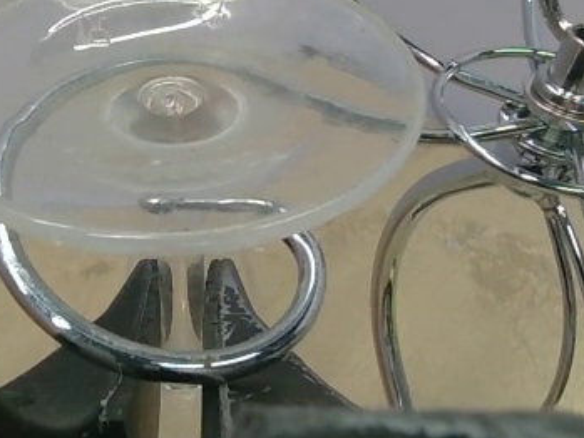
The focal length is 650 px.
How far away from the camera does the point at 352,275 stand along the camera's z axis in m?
0.551

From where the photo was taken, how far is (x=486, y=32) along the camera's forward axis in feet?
2.271

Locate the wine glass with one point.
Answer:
(169, 119)

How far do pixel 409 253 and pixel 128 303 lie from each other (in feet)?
1.584

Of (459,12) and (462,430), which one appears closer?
(462,430)

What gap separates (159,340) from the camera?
9.9cm

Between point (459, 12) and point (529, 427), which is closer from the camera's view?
point (529, 427)

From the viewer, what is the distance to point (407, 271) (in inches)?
22.12

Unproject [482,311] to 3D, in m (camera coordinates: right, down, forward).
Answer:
(0.150, 0.072, 0.540)

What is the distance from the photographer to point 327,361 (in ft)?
1.591

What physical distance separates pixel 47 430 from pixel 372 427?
0.020 meters

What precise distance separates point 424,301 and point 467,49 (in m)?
0.319

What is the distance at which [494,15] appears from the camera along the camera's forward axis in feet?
2.223

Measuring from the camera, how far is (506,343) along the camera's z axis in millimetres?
520

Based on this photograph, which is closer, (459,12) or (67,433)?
(67,433)

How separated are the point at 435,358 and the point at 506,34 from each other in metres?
0.362

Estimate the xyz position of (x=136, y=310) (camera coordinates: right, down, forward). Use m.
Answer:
(-0.026, 0.015, 0.109)

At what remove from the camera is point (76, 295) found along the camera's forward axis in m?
0.495
